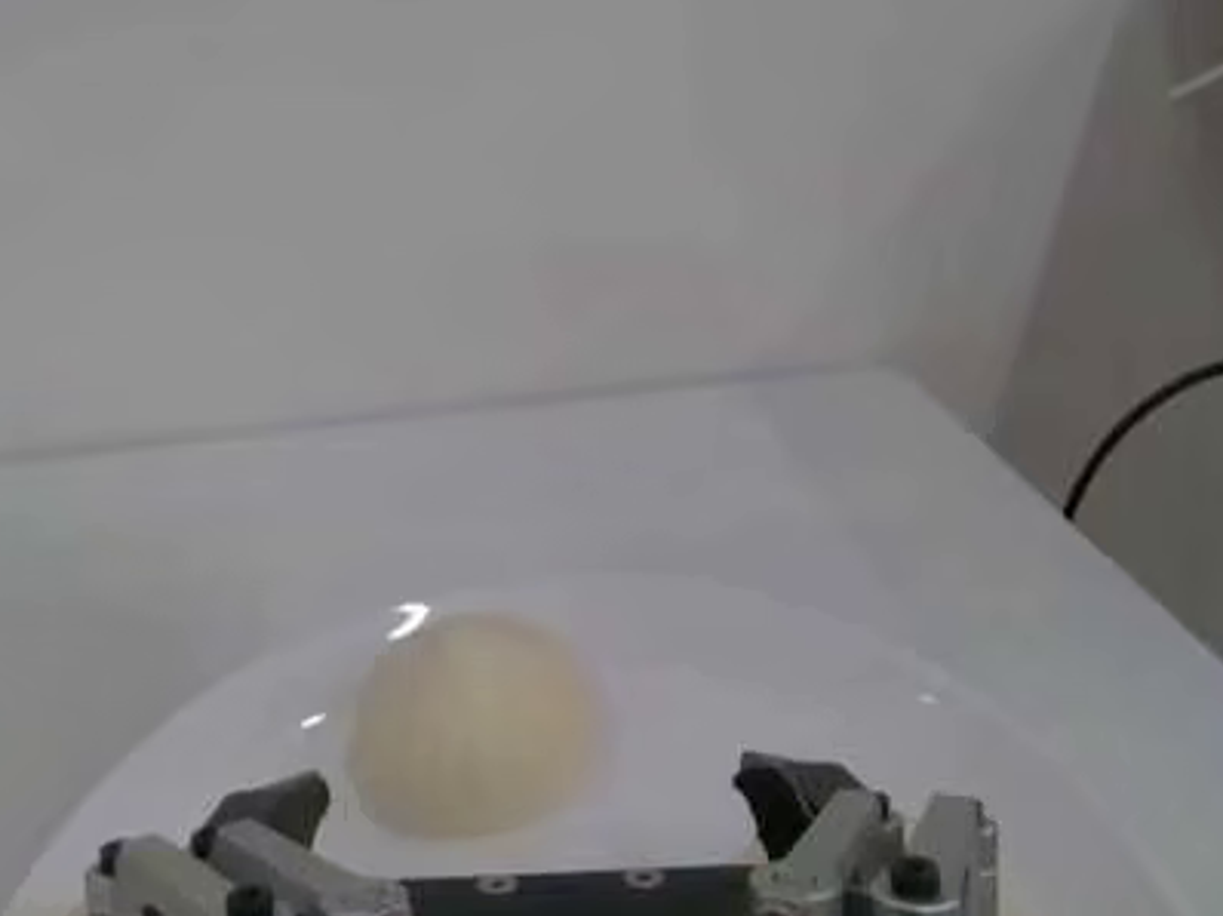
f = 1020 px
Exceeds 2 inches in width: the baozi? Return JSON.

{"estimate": true}

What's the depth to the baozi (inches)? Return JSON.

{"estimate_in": 13.4}

